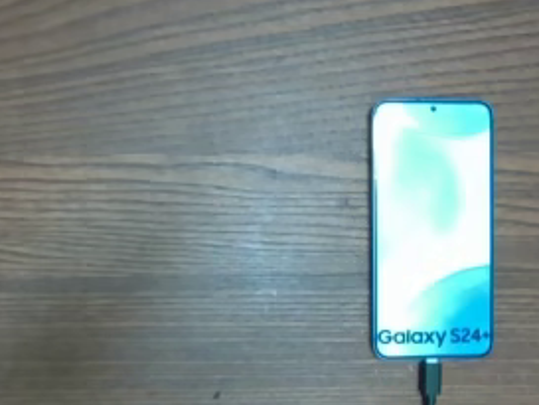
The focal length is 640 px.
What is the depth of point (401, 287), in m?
0.395
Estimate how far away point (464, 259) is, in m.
0.396
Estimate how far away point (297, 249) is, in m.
0.396
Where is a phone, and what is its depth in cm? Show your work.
Location: (431, 131)
Edges: (432, 99), (432, 356)
Apparent size = 356 - 99 = 257 px
Physical size: about 15.7 cm
Distance from the camera = focal length * physical size / apparent size = 640 * 15.7 / 257 = 39.1 cm
